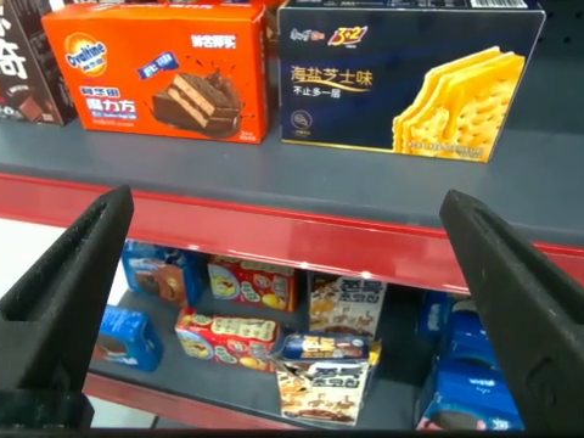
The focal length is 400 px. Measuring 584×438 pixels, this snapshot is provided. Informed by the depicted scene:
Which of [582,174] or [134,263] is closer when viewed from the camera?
[582,174]

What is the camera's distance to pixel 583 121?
0.36 metres

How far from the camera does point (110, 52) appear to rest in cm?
29.1

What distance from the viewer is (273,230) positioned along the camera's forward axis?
271 mm

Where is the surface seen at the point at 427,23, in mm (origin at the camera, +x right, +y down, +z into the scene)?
(82, -119, 252)

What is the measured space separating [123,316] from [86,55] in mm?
346

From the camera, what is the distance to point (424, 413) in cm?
47.6

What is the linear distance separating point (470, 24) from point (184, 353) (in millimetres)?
519

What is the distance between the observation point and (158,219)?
280mm

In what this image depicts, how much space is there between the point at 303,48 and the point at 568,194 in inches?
8.05

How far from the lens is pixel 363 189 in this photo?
0.923ft

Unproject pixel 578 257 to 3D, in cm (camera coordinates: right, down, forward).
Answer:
(17.1, 2.3, 25.1)

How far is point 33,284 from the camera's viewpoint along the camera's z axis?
7.9 centimetres

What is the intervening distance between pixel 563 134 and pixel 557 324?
1.059ft

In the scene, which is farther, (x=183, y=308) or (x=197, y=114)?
(x=183, y=308)

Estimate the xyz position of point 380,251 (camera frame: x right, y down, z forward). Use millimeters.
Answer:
(57, 22, 265)

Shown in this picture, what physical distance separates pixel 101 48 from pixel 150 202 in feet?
0.41

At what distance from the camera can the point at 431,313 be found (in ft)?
1.93

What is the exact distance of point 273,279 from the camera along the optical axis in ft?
1.87

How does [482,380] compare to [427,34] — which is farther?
[482,380]

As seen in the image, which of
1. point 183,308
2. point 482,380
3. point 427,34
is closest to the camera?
point 427,34

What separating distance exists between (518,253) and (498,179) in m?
0.21

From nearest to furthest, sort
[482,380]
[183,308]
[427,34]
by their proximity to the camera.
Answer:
[427,34] → [482,380] → [183,308]
